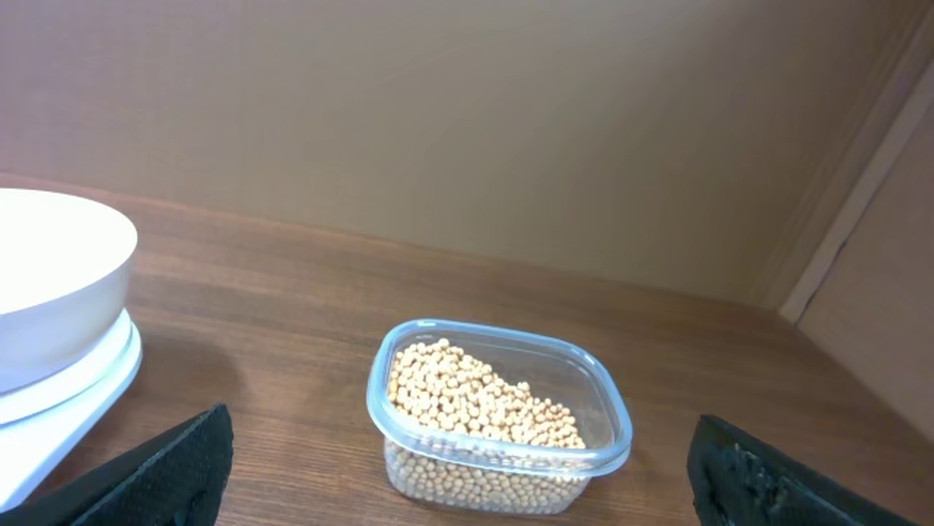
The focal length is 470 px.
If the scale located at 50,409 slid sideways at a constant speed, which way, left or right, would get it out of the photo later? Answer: Right.
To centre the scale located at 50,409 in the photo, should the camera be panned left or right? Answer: Left.
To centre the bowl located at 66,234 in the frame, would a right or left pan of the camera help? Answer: Left.
